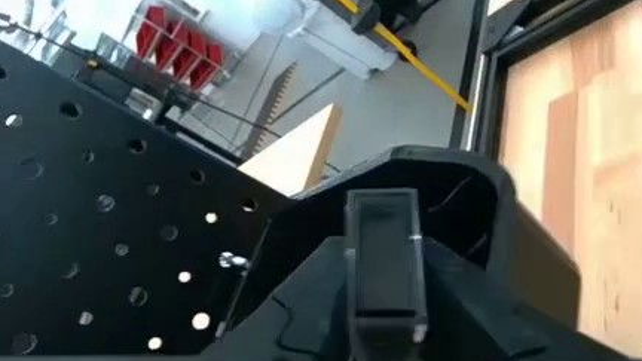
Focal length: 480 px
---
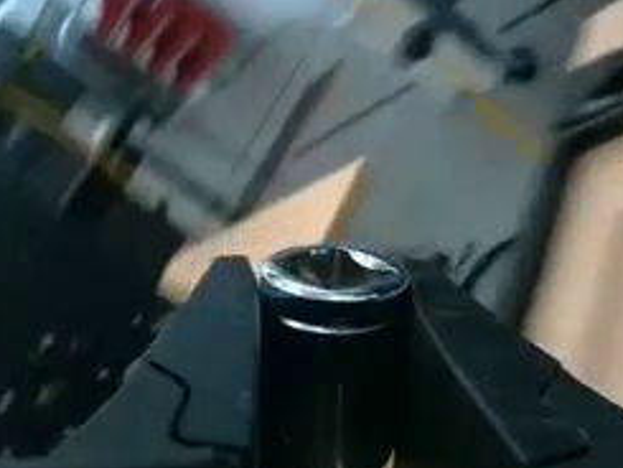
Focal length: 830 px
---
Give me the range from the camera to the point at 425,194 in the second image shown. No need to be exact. Looks like 303 cm.
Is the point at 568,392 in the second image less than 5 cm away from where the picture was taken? No.
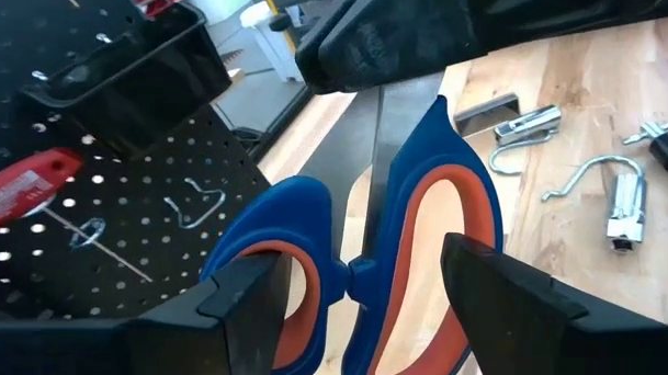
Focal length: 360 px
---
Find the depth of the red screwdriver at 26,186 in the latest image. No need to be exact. 21 cm or so.
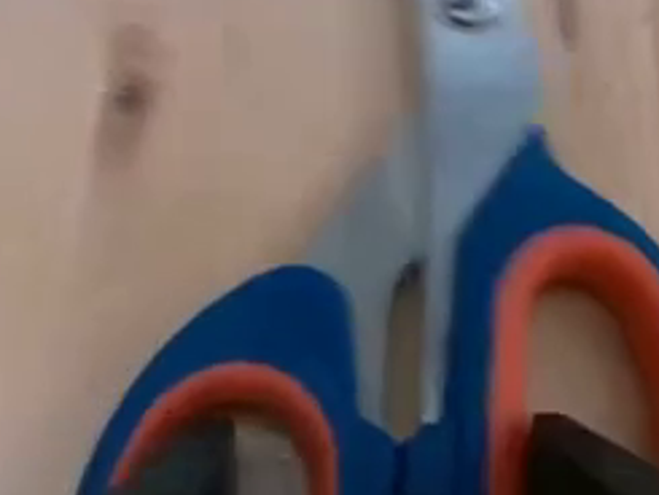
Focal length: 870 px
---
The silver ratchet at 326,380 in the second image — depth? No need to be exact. It's about 9 cm away.
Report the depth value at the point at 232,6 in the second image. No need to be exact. Roughly 403 cm from the viewpoint.
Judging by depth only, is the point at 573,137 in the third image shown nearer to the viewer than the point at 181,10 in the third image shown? No.
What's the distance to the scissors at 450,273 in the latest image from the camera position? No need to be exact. It's about 12 cm away.
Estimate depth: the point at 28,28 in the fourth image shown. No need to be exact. That's 13 cm.
